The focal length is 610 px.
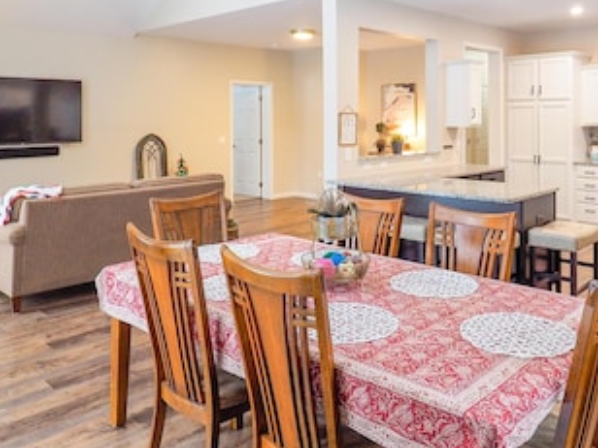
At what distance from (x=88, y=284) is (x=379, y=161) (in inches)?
113

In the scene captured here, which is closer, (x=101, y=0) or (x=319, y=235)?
(x=319, y=235)

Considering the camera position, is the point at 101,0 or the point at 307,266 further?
the point at 101,0

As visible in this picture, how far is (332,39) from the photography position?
541cm

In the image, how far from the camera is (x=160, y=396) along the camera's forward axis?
238 centimetres

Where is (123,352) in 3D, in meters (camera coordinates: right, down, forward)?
(-0.76, 0.56, 2.75)

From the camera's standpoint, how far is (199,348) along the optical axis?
221cm

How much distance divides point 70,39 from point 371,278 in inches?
270

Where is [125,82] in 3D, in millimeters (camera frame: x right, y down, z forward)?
(-2336, -1934, 8458)

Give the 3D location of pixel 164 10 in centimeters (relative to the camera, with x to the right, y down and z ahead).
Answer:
(-167, -269, 775)

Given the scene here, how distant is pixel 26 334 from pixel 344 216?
2643mm

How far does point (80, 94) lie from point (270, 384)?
715cm

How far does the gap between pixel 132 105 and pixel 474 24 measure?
4.68 meters

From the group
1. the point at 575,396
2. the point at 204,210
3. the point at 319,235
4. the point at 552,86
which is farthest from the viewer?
the point at 552,86

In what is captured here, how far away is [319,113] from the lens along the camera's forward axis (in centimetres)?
1015

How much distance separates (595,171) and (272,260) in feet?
18.2

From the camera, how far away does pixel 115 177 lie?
336 inches

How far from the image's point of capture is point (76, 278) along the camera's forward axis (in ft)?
15.9

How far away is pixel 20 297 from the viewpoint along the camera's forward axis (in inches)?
180

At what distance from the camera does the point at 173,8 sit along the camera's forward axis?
24.8ft

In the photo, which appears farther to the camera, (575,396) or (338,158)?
(338,158)

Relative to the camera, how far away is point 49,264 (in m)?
4.66

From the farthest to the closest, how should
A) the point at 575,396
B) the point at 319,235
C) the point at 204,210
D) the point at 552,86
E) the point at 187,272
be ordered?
the point at 552,86 → the point at 204,210 → the point at 319,235 → the point at 187,272 → the point at 575,396
